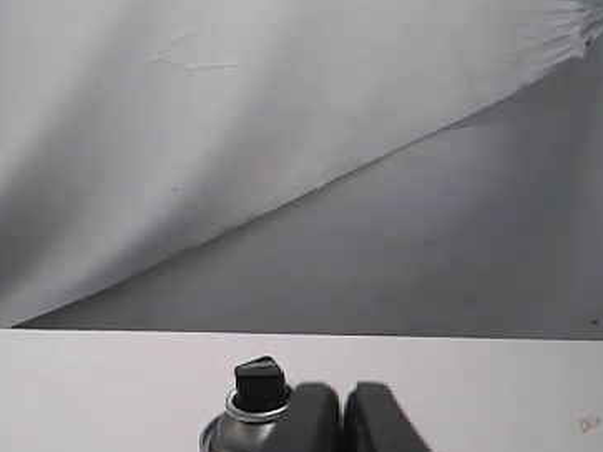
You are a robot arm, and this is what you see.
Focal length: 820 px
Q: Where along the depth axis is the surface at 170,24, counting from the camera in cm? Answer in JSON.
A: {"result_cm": 99.5}
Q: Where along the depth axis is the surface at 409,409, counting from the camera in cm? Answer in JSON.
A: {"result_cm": 64.5}
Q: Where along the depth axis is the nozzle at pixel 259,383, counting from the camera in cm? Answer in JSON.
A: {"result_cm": 36.3}
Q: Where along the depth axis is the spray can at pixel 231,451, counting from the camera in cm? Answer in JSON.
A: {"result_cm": 35.9}
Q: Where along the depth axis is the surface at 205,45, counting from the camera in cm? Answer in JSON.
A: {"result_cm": 99.8}
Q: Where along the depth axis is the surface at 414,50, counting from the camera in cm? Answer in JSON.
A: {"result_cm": 96.4}
